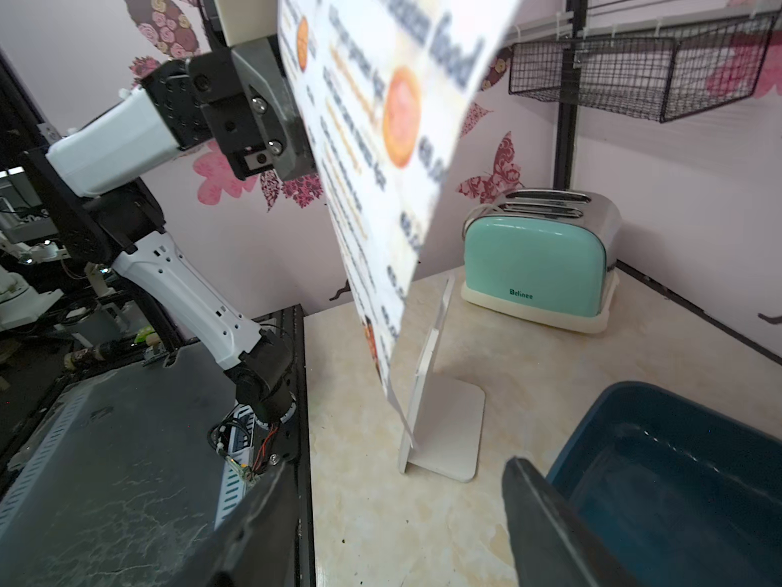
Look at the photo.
[request] Does the hand's line of travel pass the white printed paper menu at a distance of 4 cm or less?
[reply] no
[request] How far must I push the gripper forward so the fingertips line up with the white printed paper menu?
[reply] 0.8 cm
